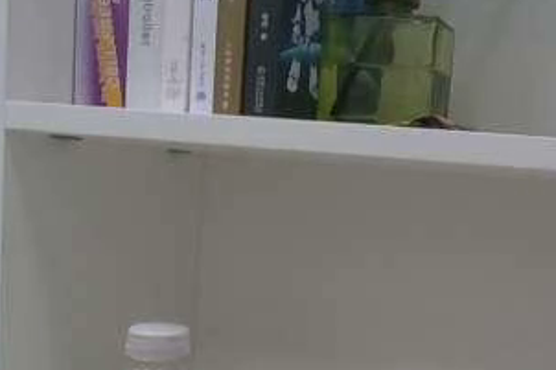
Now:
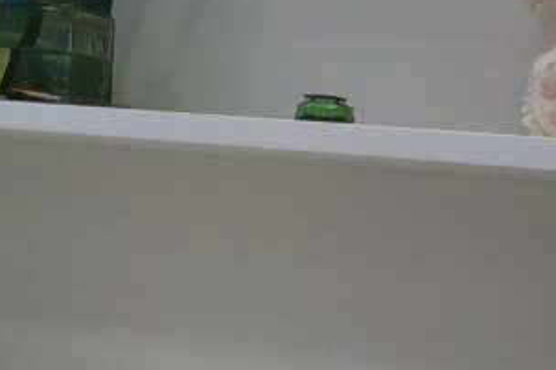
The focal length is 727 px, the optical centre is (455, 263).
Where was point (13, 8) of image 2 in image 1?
[342, 19]
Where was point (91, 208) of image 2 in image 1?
[366, 236]
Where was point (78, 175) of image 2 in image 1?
[352, 200]
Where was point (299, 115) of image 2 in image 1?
out of view
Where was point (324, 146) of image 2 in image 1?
out of view
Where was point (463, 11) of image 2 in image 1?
out of view
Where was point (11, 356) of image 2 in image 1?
out of view
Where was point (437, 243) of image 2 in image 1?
out of view
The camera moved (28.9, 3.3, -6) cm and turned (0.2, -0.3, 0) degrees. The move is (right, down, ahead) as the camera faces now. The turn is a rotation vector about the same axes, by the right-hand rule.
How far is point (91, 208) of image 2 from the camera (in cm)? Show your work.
Match in image 1: (366, 236)
Lens distortion: small
Corrected for the turn = (366, 236) rotated by (-0.2, 0.3, 0) degrees = (370, 239)
Disparity in x = 370 − 91 = 279 px
Pixels from centre = 370 − 455 = -85 px
Depth = (focal length × move right − pixels from centre × move ahead) ÷ disparity = (727 × 28.9 − (-85) × (-6)) ÷ 279 = (21010.3 − 510) ÷ 279 = 20500.3 ÷ 279 = 73.5 cm
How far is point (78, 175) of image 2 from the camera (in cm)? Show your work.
Match in image 1: (352, 200)
Lens distortion: small
Corrected for the turn = (352, 200) rotated by (-0.2, 0.3, 0) degrees = (356, 203)
Disparity in x = 356 − 78 = 278 px
Pixels from centre = 356 − 455 = -99 px
Depth = (focal length × move right − pixels from centre × move ahead) ÷ disparity = (727 × 28.9 − (-99) × (-6)) ÷ 278 = (21010.3 − 594) ÷ 278 = 20416.3 ÷ 278 = 73.4 cm
